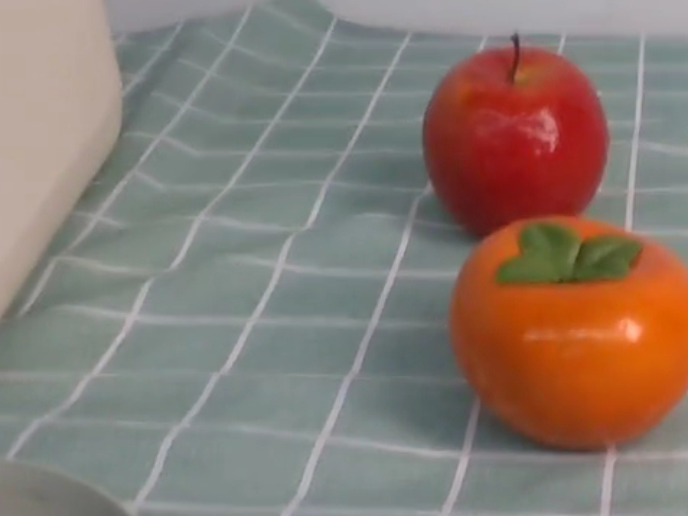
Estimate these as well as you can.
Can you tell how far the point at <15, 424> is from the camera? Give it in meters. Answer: Approx. 0.480 m
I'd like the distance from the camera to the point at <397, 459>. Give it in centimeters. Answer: Approx. 44.1 cm
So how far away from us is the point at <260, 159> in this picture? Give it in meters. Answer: Approx. 0.675 m
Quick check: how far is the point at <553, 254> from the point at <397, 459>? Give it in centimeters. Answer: Approx. 8.6 cm
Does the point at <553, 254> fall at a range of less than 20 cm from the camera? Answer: No
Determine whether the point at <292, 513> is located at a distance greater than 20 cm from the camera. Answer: Yes
